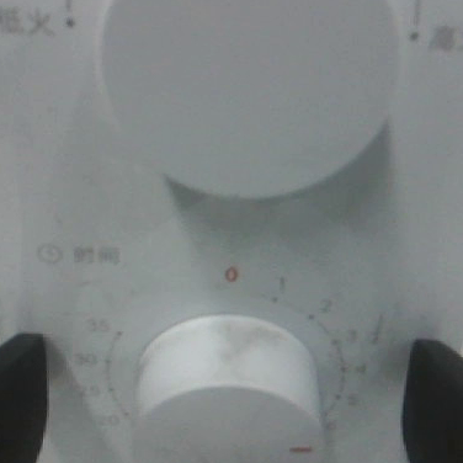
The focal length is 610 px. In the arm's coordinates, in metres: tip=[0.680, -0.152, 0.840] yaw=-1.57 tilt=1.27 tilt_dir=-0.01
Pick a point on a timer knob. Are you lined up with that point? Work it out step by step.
Timer knob: at (228, 383)
Spot straight below the gripper: (231, 380)
Gap right in the picture ≈ -0.002 m
Gap up in the picture ≈ -0.009 m
Picture right, in the arm's axes = (cos(yaw), sin(yaw)) = (cos(-1.57), sin(-1.57)) = (0.001, -1.000)
Picture up, in the arm's axes = (-sin(yaw), cos(yaw)) = (1.000, 0.001)
Move = gap right × picture right + gap up × picture up = -0.002 × (0.001, -1.000) + (-0.009) × (1.000, 0.001) = (-0.009, 0.002) m
New position = tip + move = (0.680, -0.152) + (-0.009, 0.002) = (0.671, -0.150) m
Length of the move = √((-0.009)² + 0.002²) = 0.009 m
Lined up (within 0.02 m)? 0.009 < 0.02, so yes
